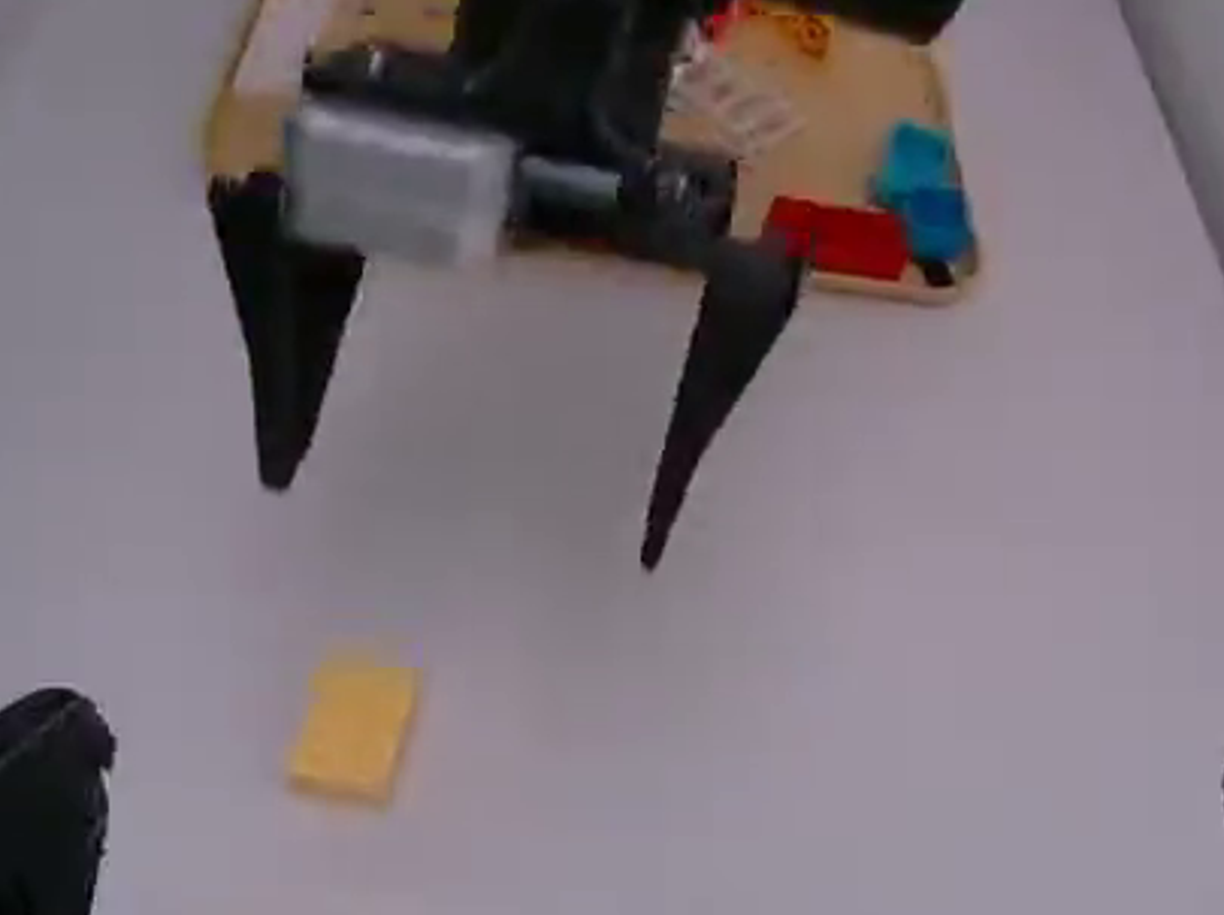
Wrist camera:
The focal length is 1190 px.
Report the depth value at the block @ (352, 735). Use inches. ~15.1 inches
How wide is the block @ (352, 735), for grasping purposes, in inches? ~1.3 inches
